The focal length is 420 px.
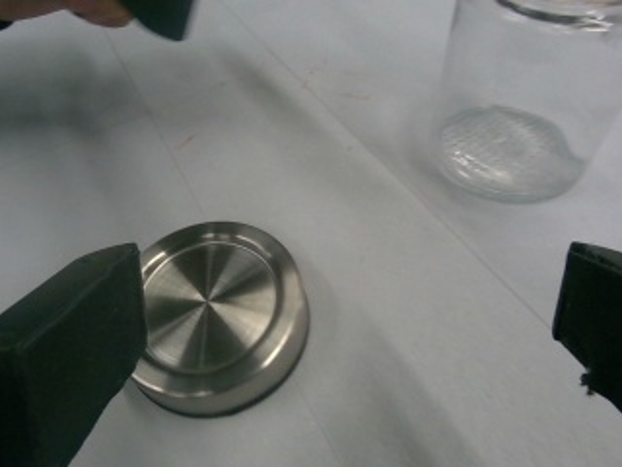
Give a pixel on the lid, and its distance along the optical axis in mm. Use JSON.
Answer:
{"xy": [220, 314], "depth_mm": 150}

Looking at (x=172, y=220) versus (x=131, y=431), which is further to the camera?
(x=172, y=220)

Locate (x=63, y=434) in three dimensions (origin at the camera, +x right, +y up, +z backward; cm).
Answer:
(-3.6, -2.9, -6.0)

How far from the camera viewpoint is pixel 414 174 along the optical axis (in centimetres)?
21.0

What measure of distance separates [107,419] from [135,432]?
0.01m

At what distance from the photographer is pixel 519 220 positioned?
0.623 ft

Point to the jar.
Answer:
[543, 92]

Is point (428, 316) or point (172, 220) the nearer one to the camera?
point (428, 316)

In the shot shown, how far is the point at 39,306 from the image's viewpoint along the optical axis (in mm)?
64

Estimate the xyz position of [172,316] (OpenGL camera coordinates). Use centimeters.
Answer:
(-5.0, -3.0, -15.1)

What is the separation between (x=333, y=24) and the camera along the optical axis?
0.30 meters

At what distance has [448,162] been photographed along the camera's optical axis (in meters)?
0.21

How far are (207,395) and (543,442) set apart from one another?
0.364ft

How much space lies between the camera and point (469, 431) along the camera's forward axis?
13.9 cm

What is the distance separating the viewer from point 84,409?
65 mm

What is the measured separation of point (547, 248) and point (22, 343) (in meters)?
0.19

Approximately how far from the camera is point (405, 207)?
0.650 feet

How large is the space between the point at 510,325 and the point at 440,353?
3.0cm

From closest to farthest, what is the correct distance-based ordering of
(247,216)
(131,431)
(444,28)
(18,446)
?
(18,446) → (131,431) → (247,216) → (444,28)
